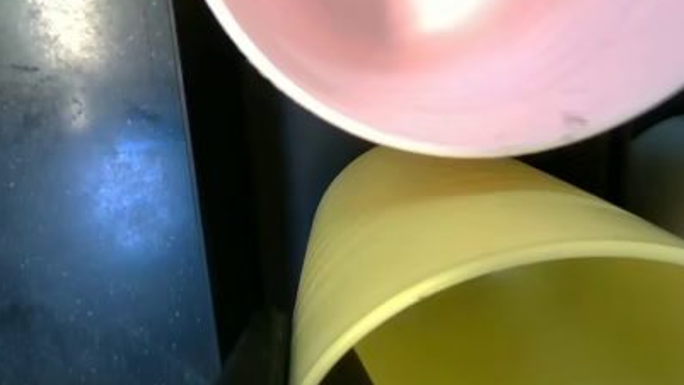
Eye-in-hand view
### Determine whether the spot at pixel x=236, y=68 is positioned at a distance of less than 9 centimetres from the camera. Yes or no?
no

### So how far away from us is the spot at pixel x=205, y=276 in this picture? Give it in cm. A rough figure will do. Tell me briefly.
The depth of the spot at pixel x=205, y=276 is 17 centimetres.

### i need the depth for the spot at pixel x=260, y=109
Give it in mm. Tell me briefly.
The depth of the spot at pixel x=260, y=109 is 155 millimetres.

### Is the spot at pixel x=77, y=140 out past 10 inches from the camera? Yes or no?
no

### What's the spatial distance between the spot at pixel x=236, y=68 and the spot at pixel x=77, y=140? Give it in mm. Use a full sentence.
The vector from the spot at pixel x=236, y=68 to the spot at pixel x=77, y=140 has a length of 51 millimetres.

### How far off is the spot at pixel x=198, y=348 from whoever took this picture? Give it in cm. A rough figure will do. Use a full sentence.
In this image, the depth of the spot at pixel x=198, y=348 is roughly 17 centimetres.

